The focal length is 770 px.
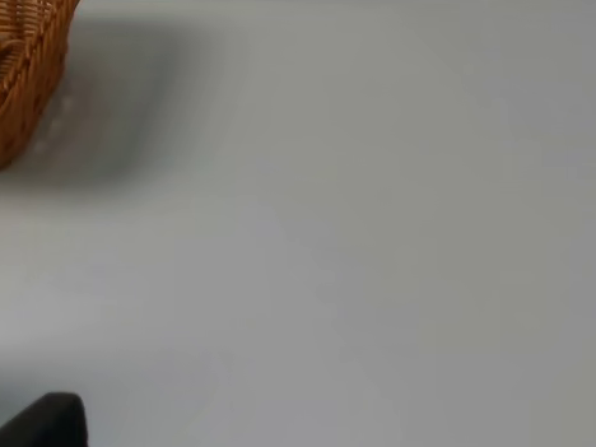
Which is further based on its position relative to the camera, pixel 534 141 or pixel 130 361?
pixel 534 141

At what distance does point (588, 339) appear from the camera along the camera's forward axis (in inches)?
16.91

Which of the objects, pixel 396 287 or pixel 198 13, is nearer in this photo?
pixel 396 287

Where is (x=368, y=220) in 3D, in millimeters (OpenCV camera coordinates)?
(45, -2, 494)

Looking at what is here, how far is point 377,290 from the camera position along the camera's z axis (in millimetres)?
456

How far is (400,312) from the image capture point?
1.461ft

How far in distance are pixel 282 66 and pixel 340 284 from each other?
0.726 feet

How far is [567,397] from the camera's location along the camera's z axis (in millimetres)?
406

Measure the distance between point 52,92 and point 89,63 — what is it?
44mm

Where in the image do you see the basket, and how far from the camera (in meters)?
[19, 64], 0.515 meters

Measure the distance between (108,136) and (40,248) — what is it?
0.106 meters

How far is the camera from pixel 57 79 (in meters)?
0.591

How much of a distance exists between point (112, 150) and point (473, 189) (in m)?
0.249

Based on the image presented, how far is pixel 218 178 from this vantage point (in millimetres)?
525

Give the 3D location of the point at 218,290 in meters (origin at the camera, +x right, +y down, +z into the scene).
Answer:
(-0.047, 0.040, 0.460)

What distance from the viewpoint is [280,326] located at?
44.1cm

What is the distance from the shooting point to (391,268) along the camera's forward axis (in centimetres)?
46.8

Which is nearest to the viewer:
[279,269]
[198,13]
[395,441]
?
[395,441]
